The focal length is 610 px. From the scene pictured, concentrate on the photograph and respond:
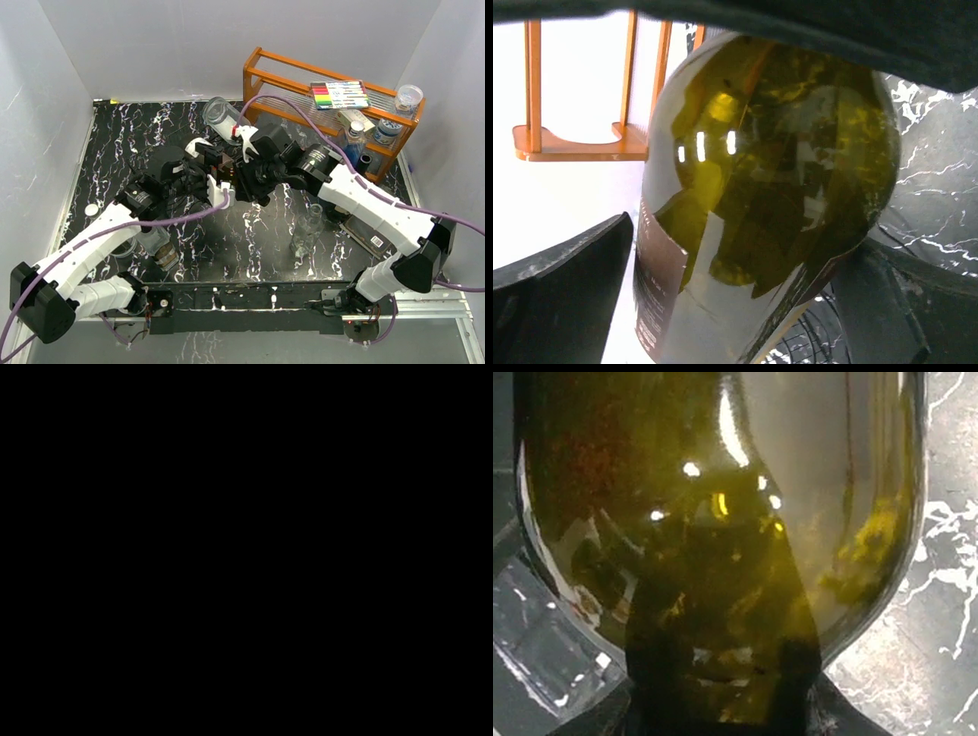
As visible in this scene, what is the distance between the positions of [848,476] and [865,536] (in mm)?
11

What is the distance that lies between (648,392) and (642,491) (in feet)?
0.050

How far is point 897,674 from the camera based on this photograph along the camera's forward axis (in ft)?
1.172

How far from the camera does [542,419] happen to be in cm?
10.6

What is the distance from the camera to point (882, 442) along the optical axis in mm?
109

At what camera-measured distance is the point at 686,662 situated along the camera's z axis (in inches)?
4.21

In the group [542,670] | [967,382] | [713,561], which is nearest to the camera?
[713,561]

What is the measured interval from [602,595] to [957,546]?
27.9 cm

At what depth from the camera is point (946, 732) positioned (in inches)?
13.81

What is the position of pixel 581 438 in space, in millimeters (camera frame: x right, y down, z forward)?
(-25, -19, 101)

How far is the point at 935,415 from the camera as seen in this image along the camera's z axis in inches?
13.28

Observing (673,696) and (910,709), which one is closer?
(673,696)

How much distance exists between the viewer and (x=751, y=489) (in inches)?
3.88

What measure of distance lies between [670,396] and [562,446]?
0.070 ft

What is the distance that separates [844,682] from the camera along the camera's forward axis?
368 millimetres

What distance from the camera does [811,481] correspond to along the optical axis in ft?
0.336

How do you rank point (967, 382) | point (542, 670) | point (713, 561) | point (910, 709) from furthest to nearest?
point (542, 670) > point (910, 709) > point (967, 382) > point (713, 561)

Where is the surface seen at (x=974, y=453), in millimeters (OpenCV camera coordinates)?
(132, -55, 332)

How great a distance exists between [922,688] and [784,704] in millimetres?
264

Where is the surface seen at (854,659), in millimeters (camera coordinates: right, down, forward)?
(73, 65, 364)

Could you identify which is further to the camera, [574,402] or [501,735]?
[501,735]

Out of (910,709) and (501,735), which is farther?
(501,735)
